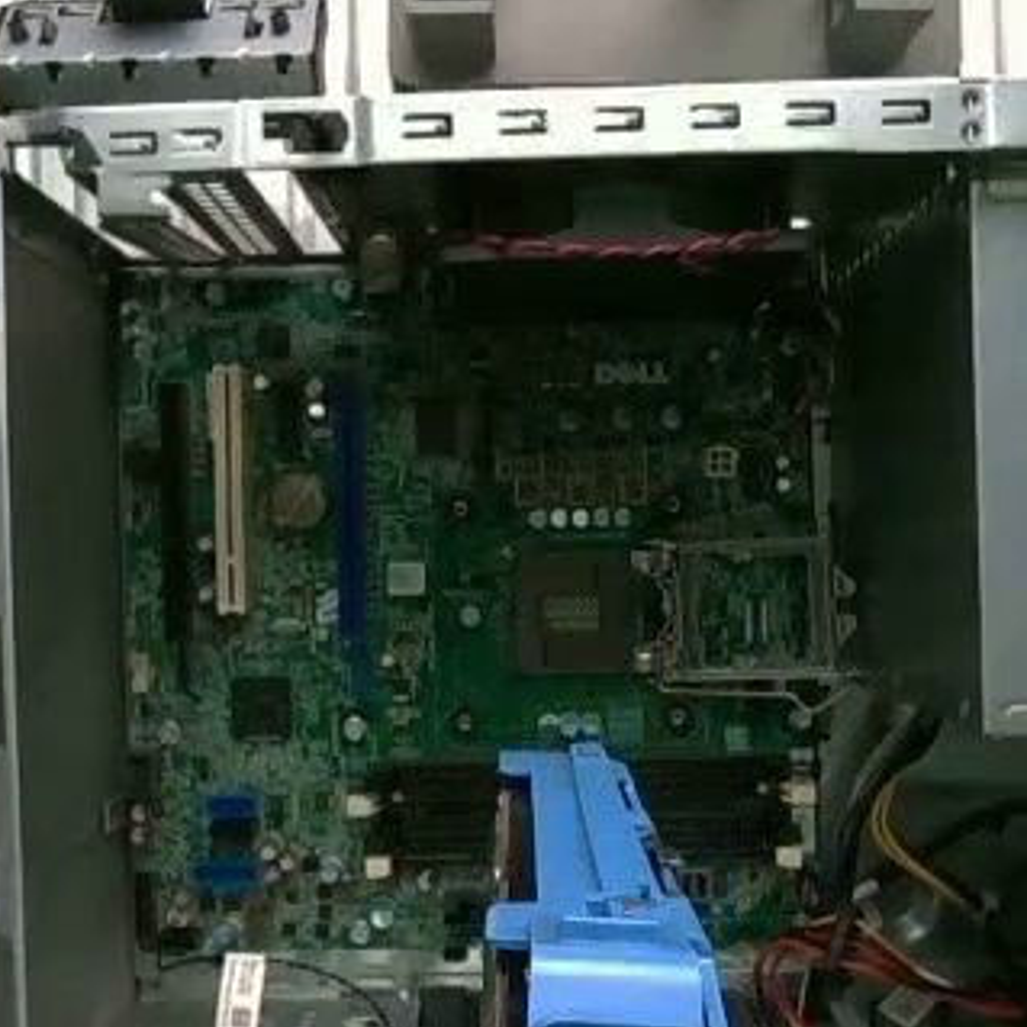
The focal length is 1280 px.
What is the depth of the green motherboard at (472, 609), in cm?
44.3
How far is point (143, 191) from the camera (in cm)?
33.8
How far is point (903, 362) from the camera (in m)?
0.366
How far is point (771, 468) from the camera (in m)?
0.446
